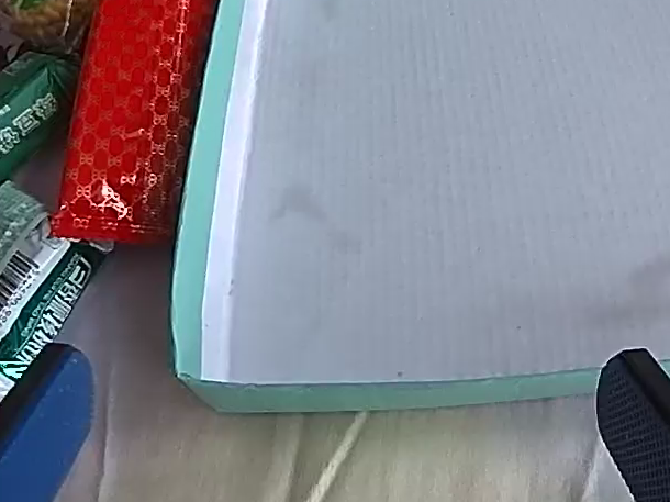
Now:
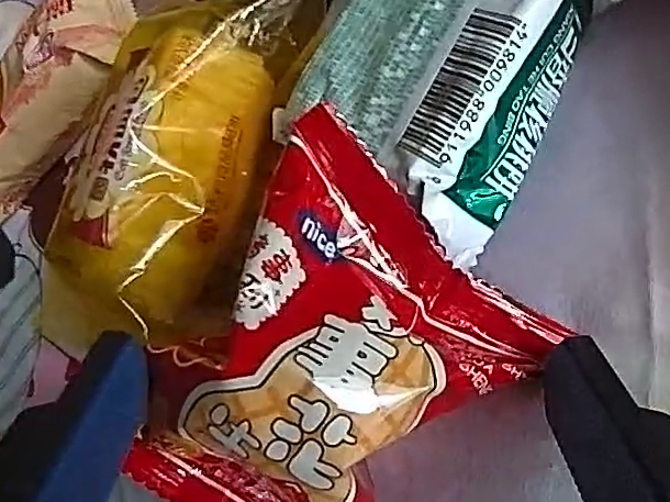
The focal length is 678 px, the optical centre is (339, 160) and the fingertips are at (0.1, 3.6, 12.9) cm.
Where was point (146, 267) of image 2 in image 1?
out of view
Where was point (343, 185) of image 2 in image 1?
out of view
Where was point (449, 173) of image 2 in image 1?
out of view
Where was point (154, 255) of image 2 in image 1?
out of view
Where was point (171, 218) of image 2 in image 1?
out of view
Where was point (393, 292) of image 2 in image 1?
out of view
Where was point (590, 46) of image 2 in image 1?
[101, 275]
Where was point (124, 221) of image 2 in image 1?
out of view
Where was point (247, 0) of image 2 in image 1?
out of view
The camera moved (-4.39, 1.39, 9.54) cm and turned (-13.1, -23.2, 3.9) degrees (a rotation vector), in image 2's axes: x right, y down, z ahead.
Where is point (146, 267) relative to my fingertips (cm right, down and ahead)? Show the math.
Same point in image 1: out of view, so can't triangulate
Depth by eye ≈ 14.5 cm
Right of the camera ≈ -4.3 cm
Down from the camera ≈ 2.4 cm
Offset = (right, down, depth) − fingertips = (-4.3, 2.4, 14.5) − (0.1, 3.6, 12.9) = (-4.4, -1.2, 1.6) cm
Between the fingers? no
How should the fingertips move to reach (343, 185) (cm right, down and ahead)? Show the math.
Same point in image 1: out of view, so can't triangulate
Depth by eye ≈ 11.2 cm
Right of the camera = (x − centre x) × depth / focal length = (343 − 339) × 11.2 / 678 = 0.1 cm
Down from the camera = (y − centre y) × depth / focal length = (185 − 160) × 11.2 / 678 = 0.4 cm
Offset = (right, down, depth) − fingertips = (0.1, 0.4, 11.2) − (0.1, 3.6, 12.9) = (0.0, -3.2, -1.7) cm
Between the fingers? no
